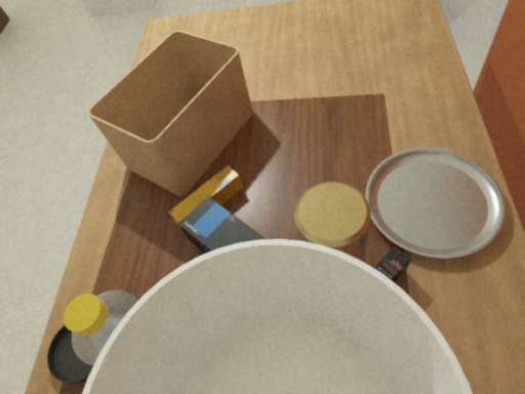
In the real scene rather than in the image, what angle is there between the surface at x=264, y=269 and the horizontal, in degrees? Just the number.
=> 83
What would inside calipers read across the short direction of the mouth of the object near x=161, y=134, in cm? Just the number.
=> 11.2
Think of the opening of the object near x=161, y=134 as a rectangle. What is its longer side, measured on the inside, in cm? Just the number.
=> 17.3
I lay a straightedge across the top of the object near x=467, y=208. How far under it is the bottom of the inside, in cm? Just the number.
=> 1.0
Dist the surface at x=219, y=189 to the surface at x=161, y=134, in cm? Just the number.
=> 9.7
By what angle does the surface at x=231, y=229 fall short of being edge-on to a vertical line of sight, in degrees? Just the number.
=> 90
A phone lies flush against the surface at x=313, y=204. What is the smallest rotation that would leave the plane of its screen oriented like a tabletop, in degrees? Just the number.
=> 0
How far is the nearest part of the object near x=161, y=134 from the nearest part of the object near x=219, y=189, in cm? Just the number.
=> 2.8
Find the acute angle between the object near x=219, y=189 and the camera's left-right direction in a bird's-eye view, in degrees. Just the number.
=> 42
